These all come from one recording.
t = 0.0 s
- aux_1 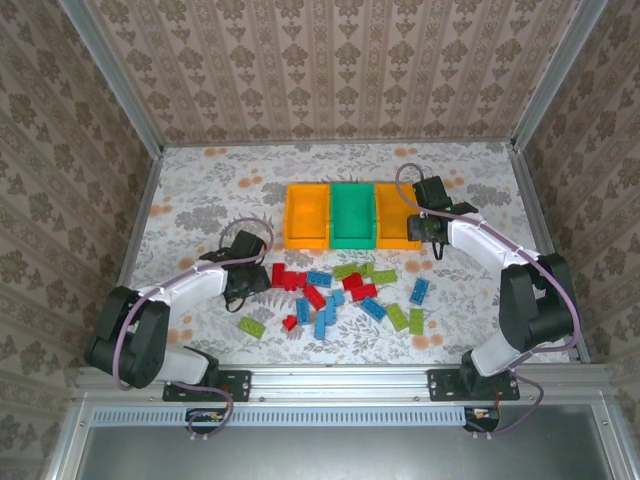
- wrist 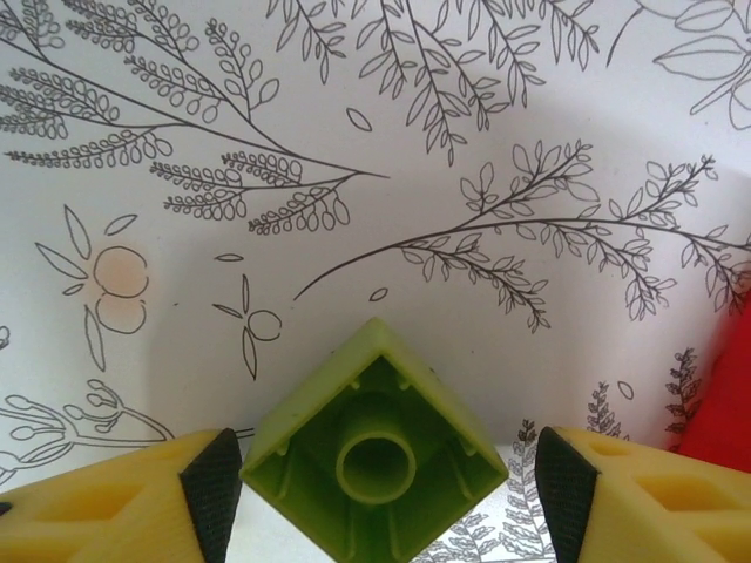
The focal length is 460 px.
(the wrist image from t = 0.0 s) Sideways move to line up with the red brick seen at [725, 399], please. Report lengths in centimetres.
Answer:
Right by 6.8 centimeters.
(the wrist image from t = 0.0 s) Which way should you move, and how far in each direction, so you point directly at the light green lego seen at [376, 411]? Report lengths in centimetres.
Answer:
Left by 0.2 centimeters / up by 1.5 centimeters.
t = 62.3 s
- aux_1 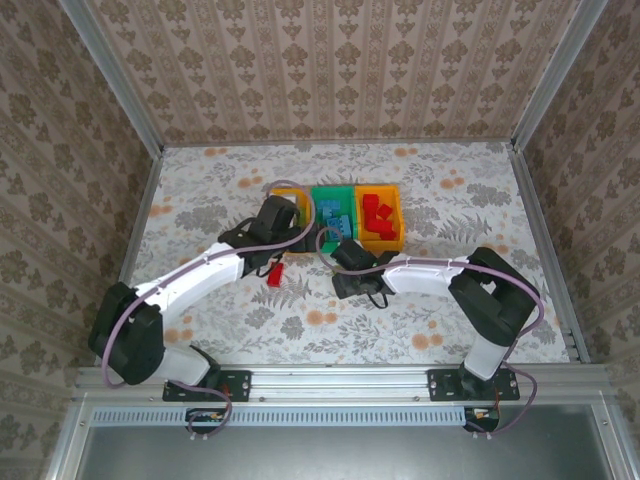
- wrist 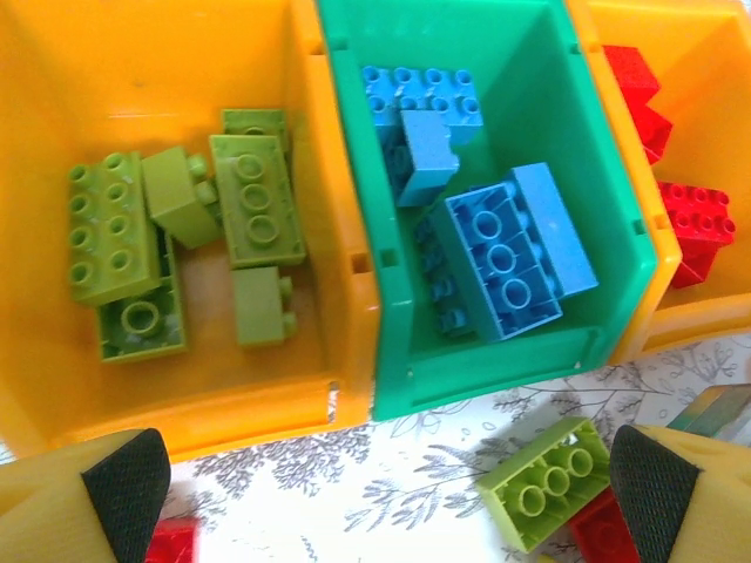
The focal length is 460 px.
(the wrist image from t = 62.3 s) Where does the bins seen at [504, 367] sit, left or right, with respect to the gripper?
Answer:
Right.
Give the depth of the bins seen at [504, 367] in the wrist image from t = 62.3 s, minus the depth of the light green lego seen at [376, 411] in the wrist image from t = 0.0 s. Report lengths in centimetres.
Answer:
12.3 centimeters.
